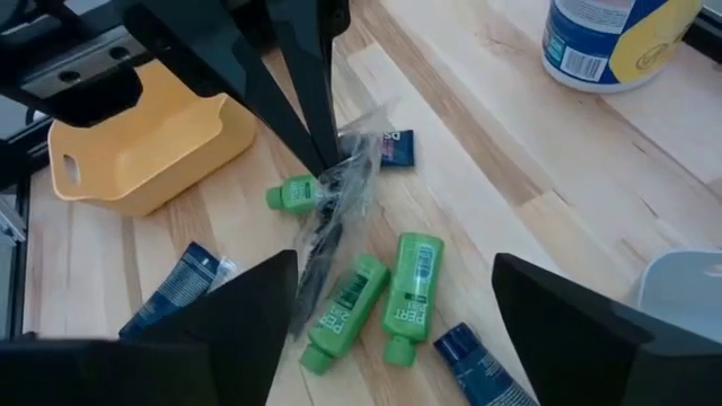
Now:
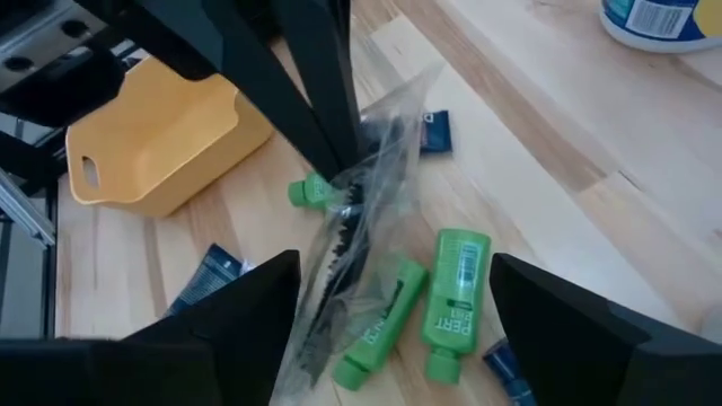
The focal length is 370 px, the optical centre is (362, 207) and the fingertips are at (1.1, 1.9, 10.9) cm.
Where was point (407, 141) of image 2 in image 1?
[371, 153]
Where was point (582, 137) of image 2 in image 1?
[524, 159]
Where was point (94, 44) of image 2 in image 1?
[124, 65]
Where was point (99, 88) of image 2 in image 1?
[122, 98]
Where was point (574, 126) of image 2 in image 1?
[518, 150]
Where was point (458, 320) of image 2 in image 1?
[414, 311]
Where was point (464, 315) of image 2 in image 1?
[419, 306]
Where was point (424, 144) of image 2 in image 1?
[390, 159]
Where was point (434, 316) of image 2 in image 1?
[393, 307]
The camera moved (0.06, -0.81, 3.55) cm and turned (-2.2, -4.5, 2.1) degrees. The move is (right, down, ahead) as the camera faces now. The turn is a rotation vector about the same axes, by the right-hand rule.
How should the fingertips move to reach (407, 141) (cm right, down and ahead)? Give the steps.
Same point in image 1: (371, 153)
Lens distortion: small
Without the rotation = (371, 153) rotated by (2.2, 4.5, -2.1) degrees = (398, 137)
Parallax in x = 398 − 407 = -9 px, too small to triangulate
Estimated depth ≈ 10.1 cm
Right of the camera = (x − centre x) × depth ÷ focal length = (407 − 362) × 10.1 ÷ 370 = 1.2 cm
Down from the camera = (y − centre y) × depth ÷ focal length = (141 − 207) × 10.1 ÷ 370 = -1.8 cm
From the fingertips = (right, down, depth) − fingertips = (1.2, -1.8, 10.1) − (1.1, 1.9, 10.9) = (0.1, -3.7, -0.8) cm
If I closed now, would that point be between the fingertips? no
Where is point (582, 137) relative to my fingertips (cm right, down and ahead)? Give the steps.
Same point in image 1: (524, 159)
Lens distortion: small
Without the rotation = (524, 159) rotated by (2.2, 4.5, -2.1) degrees = (559, 136)
Parallax in x = 559 − 582 = -23 px
Pixels from centre = 559 − 362 = 197 px
Depth = (focal length × move right − pixels from centre × move ahead) ÷ parallax = (370 × 0.06 − 197 × 3.55) ÷ (-23) = (22.2 − 699.35) ÷ (-23) = -677.15 ÷ (-23) = 29.4 cm
Right of the camera ≈ 17.7 cm
Down from the camera ≈ -5.7 cm
From the fingertips = (right, down, depth) − fingertips = (17.7, -5.7, 29.4) − (1.1, 1.9, 10.9) = (16.6, -7.6, 18.5) cm
If I closed now, would that point be between the fingertips? no
